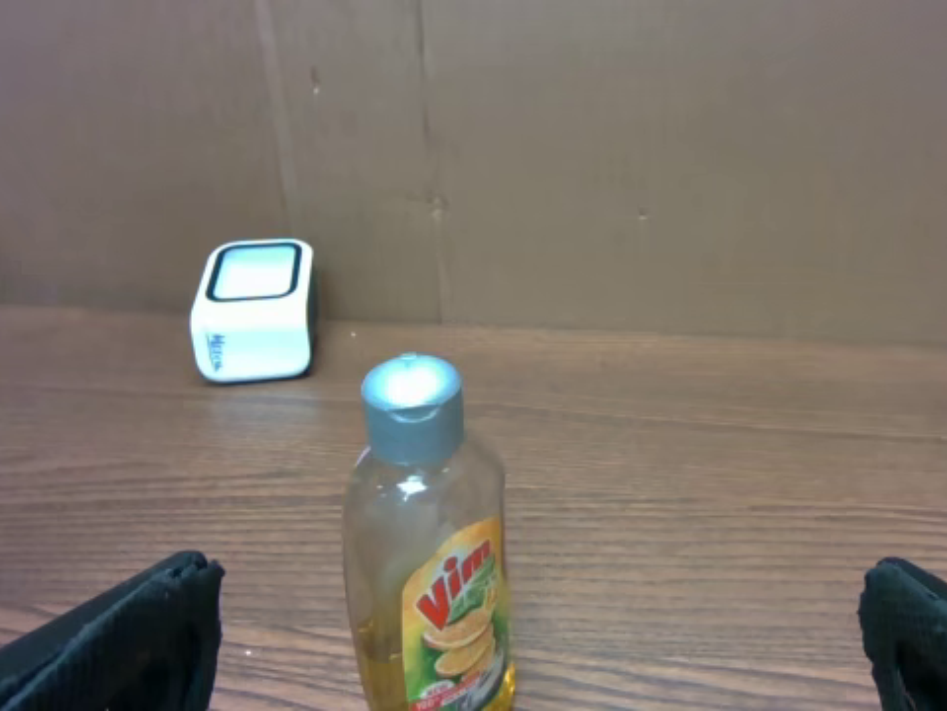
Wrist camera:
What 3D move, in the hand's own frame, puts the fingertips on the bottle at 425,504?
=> Left 0.042 m, down 0.057 m, forward 0.093 m.
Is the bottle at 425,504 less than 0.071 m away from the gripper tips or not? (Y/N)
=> N.
